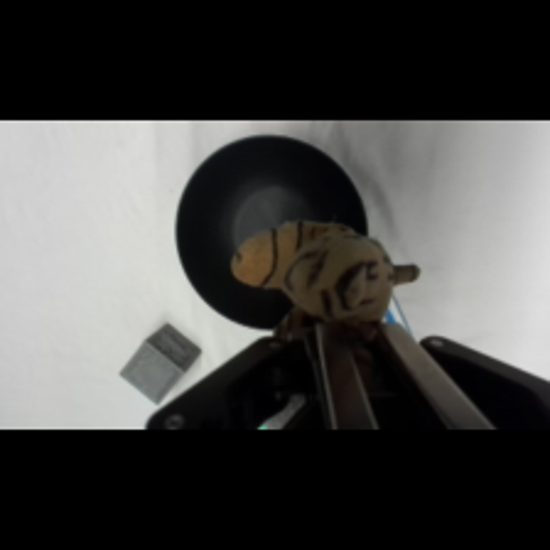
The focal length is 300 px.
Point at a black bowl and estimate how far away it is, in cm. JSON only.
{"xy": [254, 185], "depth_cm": 31.1}
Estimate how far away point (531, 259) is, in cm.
29.6
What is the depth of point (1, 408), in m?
0.424
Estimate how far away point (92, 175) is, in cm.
33.8
